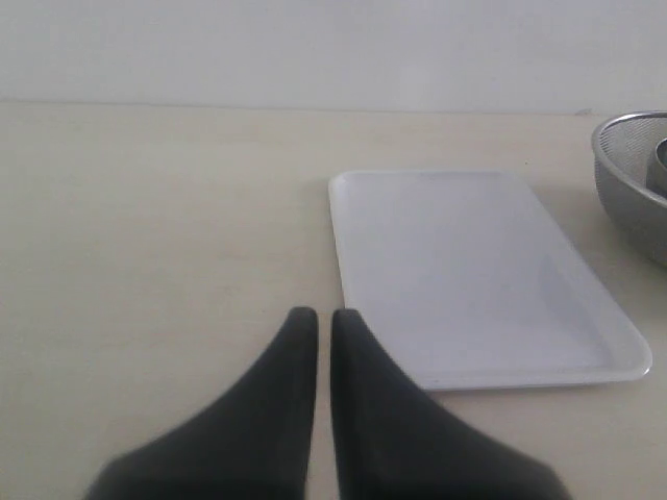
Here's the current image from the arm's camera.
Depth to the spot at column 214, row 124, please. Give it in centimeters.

61.3 cm.

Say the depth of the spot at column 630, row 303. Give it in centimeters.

38.2 cm.

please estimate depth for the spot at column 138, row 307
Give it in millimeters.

358 mm.

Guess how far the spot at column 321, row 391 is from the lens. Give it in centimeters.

10.6 cm.

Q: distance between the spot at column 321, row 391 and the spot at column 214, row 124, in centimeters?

54.8 cm.

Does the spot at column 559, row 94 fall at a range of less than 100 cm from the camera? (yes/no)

Yes.

